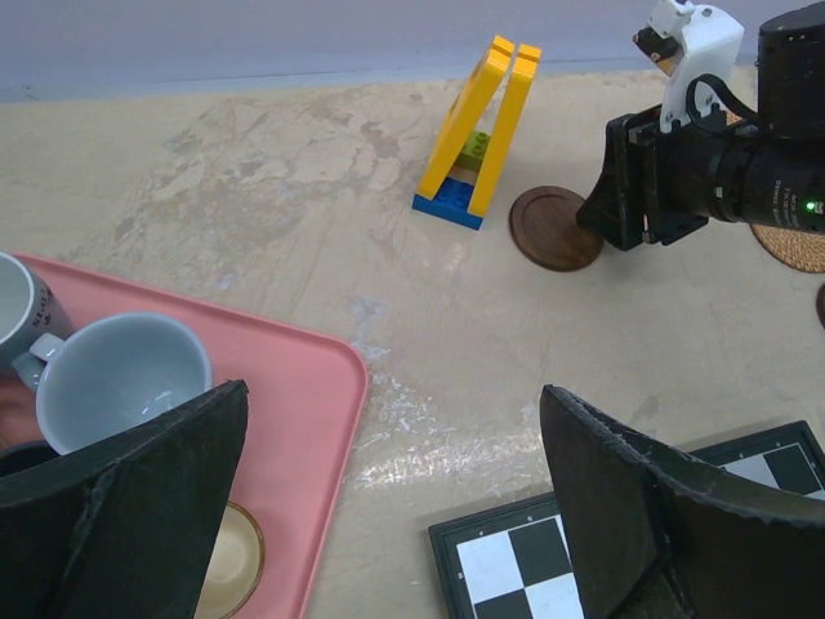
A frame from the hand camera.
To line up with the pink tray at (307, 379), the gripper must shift left.
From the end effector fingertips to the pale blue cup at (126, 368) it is 23.2 cm.
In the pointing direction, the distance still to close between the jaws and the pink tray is 13.4 cm.
